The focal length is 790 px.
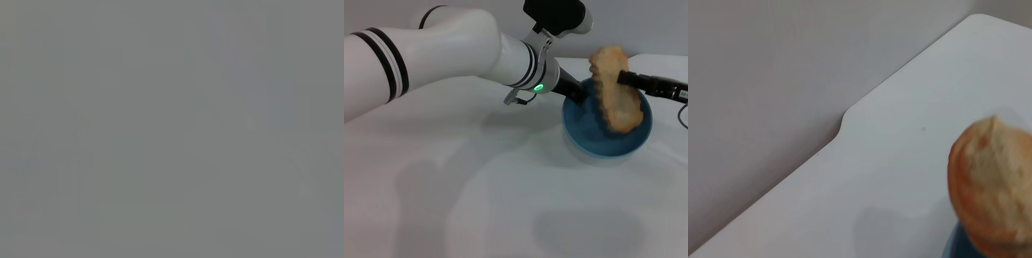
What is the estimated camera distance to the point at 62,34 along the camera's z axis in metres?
0.446

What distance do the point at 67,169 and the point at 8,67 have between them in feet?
0.259

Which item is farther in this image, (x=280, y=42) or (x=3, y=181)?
(x=3, y=181)

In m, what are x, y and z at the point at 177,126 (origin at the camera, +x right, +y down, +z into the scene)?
(0.003, -0.001, 0.455)

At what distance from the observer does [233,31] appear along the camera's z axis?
402 millimetres

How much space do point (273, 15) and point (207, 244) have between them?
0.577 ft

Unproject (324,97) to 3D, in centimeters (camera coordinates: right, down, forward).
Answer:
(7.6, -1.5, 40.5)

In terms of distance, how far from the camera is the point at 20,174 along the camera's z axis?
0.536 m

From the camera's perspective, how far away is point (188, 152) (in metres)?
0.464

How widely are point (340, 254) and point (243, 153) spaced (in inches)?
3.32

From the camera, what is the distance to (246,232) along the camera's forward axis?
486mm

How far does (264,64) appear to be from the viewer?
1.336 ft

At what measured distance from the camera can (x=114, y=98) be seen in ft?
1.510

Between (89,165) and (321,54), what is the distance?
177mm

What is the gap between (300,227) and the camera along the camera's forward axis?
1.530 ft

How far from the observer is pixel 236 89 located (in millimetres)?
424

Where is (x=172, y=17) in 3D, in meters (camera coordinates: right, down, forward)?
(0.000, -0.056, 0.411)

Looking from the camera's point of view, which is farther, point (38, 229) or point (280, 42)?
point (38, 229)

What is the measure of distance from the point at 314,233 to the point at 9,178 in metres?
0.211

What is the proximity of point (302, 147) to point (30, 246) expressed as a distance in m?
0.244
